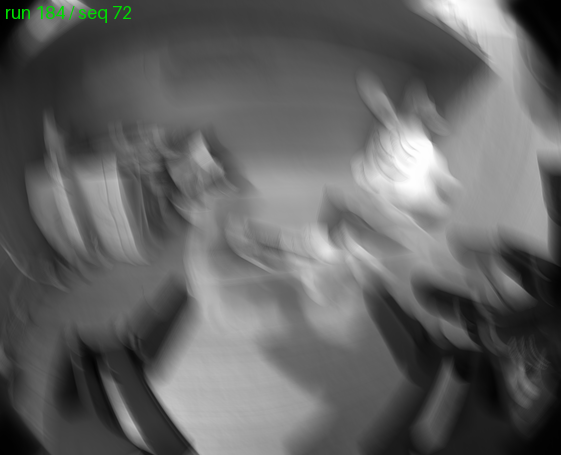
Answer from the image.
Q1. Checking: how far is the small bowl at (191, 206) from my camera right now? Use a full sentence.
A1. The camera sees the small bowl at (191, 206) at a depth of 312 millimetres.

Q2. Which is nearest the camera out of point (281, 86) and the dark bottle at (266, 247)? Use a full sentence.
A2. Of the two, point (281, 86) and the dark bottle at (266, 247), the one nearest the camera is the dark bottle at (266, 247).

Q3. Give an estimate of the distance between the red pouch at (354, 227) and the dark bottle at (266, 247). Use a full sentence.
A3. The distance separating the red pouch at (354, 227) and the dark bottle at (266, 247) is roughly 115 millimetres.

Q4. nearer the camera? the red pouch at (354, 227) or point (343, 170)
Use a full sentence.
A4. In this photo, of the red pouch at (354, 227) and point (343, 170), the one closer to the camera is the red pouch at (354, 227).

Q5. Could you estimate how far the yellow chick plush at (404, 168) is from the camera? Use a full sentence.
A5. The range from the camera to the yellow chick plush at (404, 168) is 323 millimetres.

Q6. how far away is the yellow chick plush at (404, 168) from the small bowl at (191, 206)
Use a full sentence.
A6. The yellow chick plush at (404, 168) lies at a distance from the small bowl at (191, 206) of about 360 millimetres.

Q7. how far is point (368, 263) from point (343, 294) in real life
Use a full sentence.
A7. A straight line from point (343, 294) to point (368, 263) would be 50 millimetres long.

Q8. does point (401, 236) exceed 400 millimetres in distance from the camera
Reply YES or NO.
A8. NO

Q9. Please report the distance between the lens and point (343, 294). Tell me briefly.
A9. Point (343, 294) has a depth from the camera of 225 millimetres.

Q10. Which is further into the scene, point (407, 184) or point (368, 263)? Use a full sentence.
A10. Ranking point (407, 184) and point (368, 263) by depth, the farther comes out as point (407, 184).

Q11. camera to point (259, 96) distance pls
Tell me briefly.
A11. Along the camera's viewing axis, point (259, 96) is 335 millimetres out.

